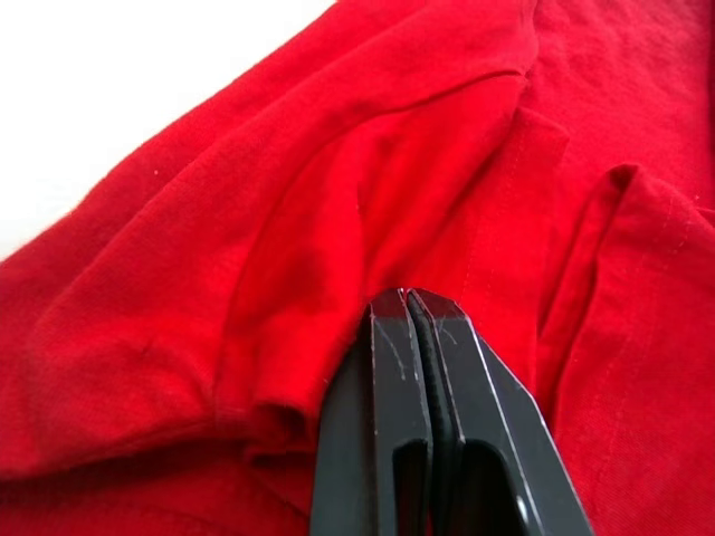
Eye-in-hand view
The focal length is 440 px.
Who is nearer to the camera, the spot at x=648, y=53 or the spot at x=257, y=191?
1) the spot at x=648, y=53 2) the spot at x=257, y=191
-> 2
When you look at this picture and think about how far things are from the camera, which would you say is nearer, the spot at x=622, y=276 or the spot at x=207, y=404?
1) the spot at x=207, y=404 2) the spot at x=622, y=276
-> 1
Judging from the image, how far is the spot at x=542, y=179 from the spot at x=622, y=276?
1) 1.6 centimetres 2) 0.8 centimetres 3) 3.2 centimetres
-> 3
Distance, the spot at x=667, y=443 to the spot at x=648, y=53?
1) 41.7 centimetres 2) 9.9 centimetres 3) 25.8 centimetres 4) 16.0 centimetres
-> 4
